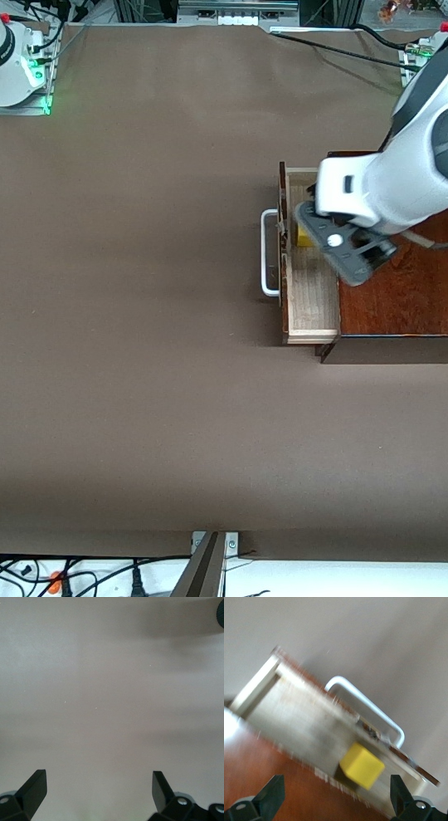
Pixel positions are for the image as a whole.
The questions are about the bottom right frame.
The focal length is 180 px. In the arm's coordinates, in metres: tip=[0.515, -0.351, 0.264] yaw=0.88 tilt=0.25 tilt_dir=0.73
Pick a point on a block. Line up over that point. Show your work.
Block: at (361, 764)
Spot straight below the gripper: (321, 739)
Error right in the image ≈ 0.057 m
Error up in the image ≈ -0.038 m
Image right, in the arm's axes = (cos(yaw), sin(yaw)) = (cos(0.88), sin(0.88)) = (0.637, 0.771)
Image up, in the arm's axes = (-sin(yaw), cos(yaw)) = (-0.771, 0.637)
Move = error right · image right + error up · image up = 0.057 · (0.637, 0.771) + (-0.038) · (-0.771, 0.637) = (0.066, 0.020) m
Target = tip + move = (0.515, -0.351) + (0.066, 0.020) = (0.581, -0.331) m
Distance to move = √(0.066² + 0.020²) = 0.069 m
Lined up before the move (within 0.02 m)? 0.069 ≥ 0.02, so no
